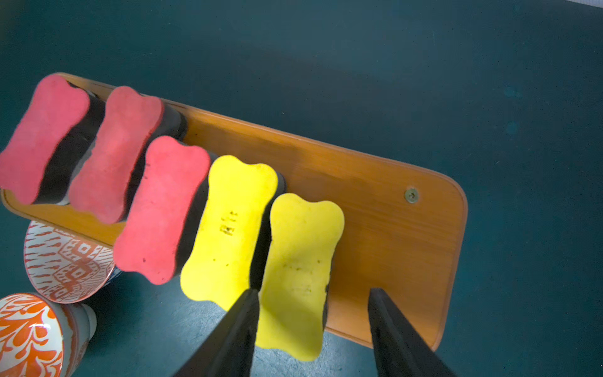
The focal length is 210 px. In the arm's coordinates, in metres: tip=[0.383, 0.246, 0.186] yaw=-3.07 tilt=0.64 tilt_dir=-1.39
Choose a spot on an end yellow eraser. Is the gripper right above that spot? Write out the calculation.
End yellow eraser: at (300, 255)
Going straight down, the gripper lands at: (316, 304)
Gap right in the picture: about -0.008 m
Gap up in the picture: about 0.021 m
Picture right, in the arm's axes = (cos(yaw), sin(yaw)) = (cos(-3.07), sin(-3.07)) = (-0.997, -0.072)
Picture up, in the arm's axes = (-sin(yaw), cos(yaw)) = (0.072, -0.997)
Move = gap right * picture right + gap up * picture up = -0.008 * (-0.997, -0.072) + 0.021 * (0.072, -0.997) = (0.009, -0.020) m
New position = tip + move = (0.383, 0.246) + (0.009, -0.020) = (0.392, 0.226) m
Length of the move = sqrt(0.009^2 + (-0.020)^2) = 0.022 m
Lined up (within 0.02 m)? 0.022 >= 0.02, so no
